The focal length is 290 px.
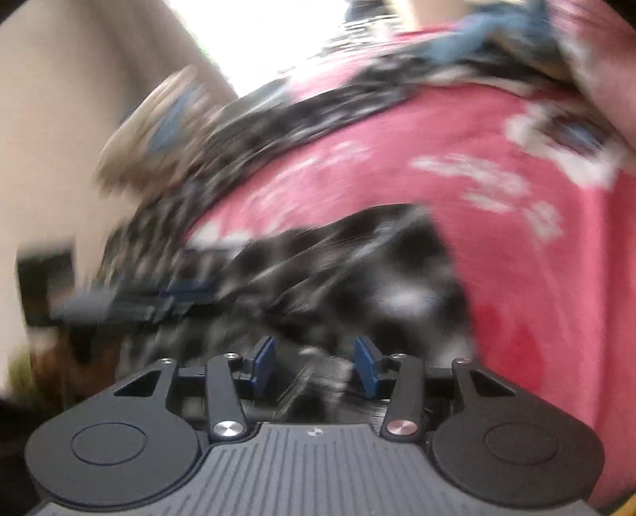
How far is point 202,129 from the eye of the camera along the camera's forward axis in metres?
0.672

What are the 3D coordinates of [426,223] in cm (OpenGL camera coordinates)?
(9.1, 3.6, -23.2)

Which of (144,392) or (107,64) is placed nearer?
(144,392)

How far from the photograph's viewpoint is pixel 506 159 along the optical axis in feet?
0.792

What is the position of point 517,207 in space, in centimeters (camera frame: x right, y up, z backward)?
(17.1, 5.1, -20.7)

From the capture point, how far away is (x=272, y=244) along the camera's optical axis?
0.992ft

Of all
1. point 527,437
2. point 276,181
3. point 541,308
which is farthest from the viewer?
point 276,181

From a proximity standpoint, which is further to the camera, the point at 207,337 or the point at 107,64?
the point at 107,64

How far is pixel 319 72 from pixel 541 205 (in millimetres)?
674

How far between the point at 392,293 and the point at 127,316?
0.199m

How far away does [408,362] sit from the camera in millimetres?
85

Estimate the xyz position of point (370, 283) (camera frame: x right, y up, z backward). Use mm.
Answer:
(40, -12, -217)

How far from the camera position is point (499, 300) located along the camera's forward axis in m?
0.176

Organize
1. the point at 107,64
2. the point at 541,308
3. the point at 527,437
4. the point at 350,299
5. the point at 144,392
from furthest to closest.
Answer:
the point at 107,64 → the point at 350,299 → the point at 541,308 → the point at 144,392 → the point at 527,437

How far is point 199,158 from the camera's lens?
1.931 feet

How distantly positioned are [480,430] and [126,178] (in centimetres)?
75.6

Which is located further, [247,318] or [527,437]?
[247,318]

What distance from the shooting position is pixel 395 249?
221 millimetres

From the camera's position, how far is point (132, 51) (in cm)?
111.0

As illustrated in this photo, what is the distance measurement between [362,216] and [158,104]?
0.615 m

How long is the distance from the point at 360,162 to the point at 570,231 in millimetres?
241

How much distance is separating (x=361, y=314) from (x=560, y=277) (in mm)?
153

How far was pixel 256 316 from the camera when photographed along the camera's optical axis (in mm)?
261
